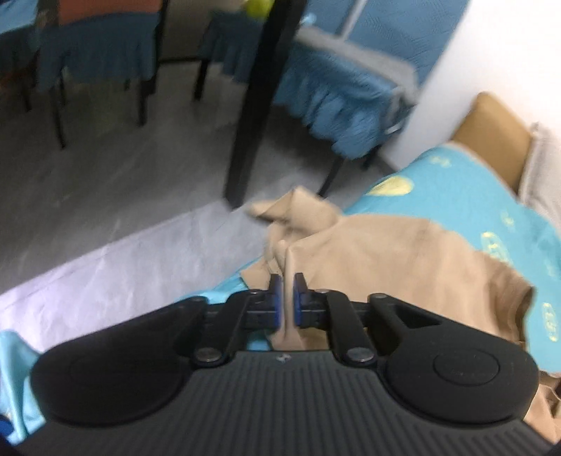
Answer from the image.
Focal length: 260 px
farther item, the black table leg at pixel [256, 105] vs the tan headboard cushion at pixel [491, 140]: The tan headboard cushion.
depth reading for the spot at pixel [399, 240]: 21.7cm.
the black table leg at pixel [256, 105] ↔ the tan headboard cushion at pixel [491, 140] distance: 66.4cm.
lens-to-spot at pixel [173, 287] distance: 52.2cm.
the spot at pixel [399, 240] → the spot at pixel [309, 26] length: 96.4cm.
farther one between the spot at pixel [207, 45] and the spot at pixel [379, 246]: The spot at pixel [207, 45].
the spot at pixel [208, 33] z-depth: 75.3cm.
